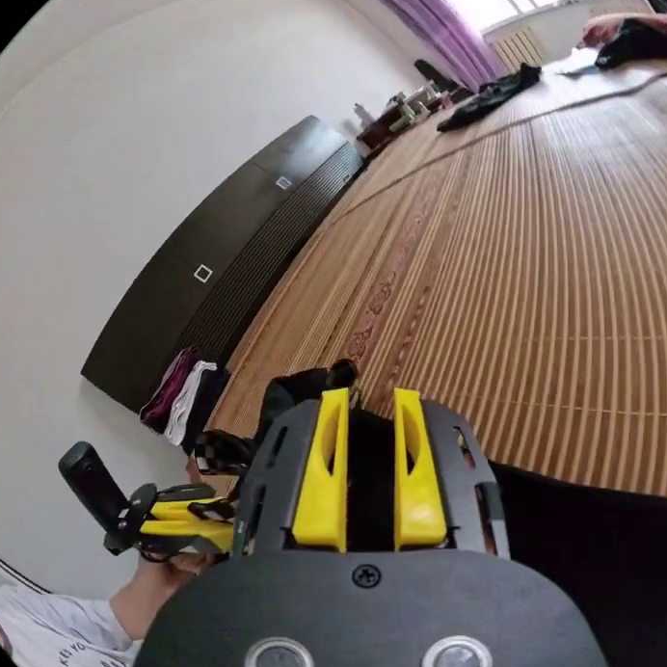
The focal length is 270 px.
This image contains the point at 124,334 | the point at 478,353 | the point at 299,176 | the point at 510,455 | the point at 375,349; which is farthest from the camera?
the point at 299,176

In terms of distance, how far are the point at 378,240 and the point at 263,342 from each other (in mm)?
493

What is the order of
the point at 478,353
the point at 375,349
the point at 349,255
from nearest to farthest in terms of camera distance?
the point at 478,353
the point at 375,349
the point at 349,255

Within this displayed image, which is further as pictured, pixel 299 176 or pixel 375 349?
pixel 299 176

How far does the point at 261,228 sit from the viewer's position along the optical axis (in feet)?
5.083

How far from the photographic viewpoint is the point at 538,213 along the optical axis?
30.0cm

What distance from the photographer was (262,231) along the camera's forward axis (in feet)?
5.085

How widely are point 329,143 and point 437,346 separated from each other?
6.908 ft

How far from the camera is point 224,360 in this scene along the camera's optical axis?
1.425 meters

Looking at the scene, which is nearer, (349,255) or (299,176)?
(349,255)

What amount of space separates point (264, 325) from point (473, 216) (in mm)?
793

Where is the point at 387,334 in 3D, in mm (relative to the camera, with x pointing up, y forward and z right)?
(-1, 409, 82)

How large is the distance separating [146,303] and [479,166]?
1511 mm

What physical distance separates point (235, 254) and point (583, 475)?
1.633m

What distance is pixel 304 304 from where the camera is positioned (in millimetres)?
797

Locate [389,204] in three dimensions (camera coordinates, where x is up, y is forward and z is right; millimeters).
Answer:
(385, 756, 159)

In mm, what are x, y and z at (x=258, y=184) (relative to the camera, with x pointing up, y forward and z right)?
(929, 1561, -480)

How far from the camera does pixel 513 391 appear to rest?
212 mm

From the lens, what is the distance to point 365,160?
6.362ft

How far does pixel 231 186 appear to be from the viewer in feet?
4.887

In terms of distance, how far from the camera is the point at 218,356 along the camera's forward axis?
1.415 metres

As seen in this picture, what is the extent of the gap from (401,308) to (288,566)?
1.333 feet

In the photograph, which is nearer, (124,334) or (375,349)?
(375,349)
